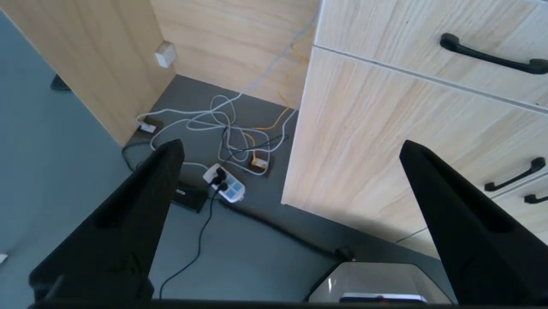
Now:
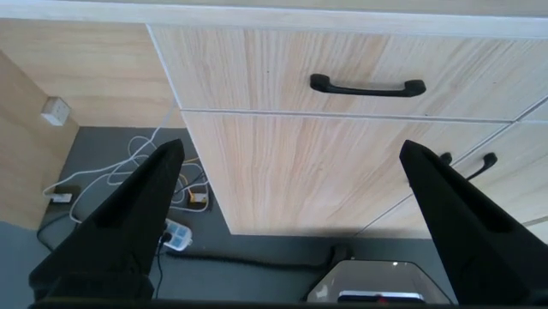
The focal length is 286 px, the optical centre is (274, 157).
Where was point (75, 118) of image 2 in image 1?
[176, 66]
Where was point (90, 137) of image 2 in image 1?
[181, 85]
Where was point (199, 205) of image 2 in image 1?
[258, 169]
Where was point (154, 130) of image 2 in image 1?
[237, 94]
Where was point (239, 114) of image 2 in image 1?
[360, 62]
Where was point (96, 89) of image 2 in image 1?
[204, 43]
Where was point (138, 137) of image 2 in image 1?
[221, 96]
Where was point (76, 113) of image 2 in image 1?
[179, 61]
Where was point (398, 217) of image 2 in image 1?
hidden
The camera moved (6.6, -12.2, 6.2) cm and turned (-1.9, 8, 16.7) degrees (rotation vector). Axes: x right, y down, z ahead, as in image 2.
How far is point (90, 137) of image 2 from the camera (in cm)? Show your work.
In image 1: (181, 85)
Lens distortion: small
With the camera's turn undone = (181, 85) rotated by (1.9, -8, -16.7) degrees = (114, 108)
Shift in y = 108 − 137 = -29 px
Pixels from centre = 108 − 157 = -49 px
Depth = (focal length × move down − pixels from centre × move ahead) / shift = (286 × (-12.2) − (-49) × 6.2) / (-29) = (-3489.2 − (-303.8)) / (-29) = -3185.4 / (-29) = 109.8 cm
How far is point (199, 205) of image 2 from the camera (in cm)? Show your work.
In image 1: (258, 169)
Lens distortion: small
With the camera's turn undone = (258, 169) rotated by (1.9, -8, -16.7) degrees = (221, 170)
Shift in y = 170 − 205 = -35 px
Pixels from centre = 170 − 157 = 13 px
Depth = (focal length × move down − pixels from centre × move ahead) / shift = (286 × (-12.2) − 13 × 6.2) / (-35) = (-3489.2 − 80.6) / (-35) = -3569.8 / (-35) = 102.0 cm
